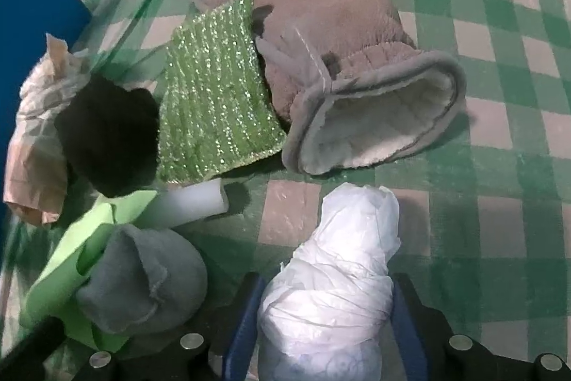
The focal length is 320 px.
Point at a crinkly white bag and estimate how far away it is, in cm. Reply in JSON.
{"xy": [323, 311], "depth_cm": 9.6}
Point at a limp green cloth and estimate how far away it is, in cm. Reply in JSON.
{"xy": [217, 120], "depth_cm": 15.3}
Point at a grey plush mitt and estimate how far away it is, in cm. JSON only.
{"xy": [401, 110], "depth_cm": 14.9}
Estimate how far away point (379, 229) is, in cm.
11.1
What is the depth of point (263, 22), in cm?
15.4
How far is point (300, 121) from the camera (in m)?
0.117
